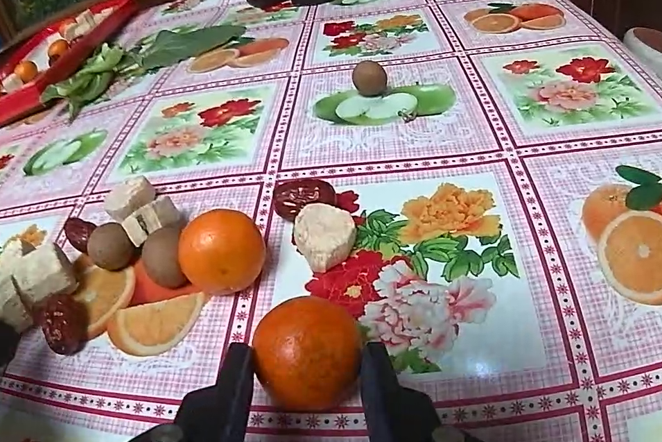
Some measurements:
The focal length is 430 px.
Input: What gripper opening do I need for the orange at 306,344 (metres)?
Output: Approximately 0.028 m.
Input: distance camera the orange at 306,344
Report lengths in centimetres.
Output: The camera is 10.7 cm from the orange at 306,344.
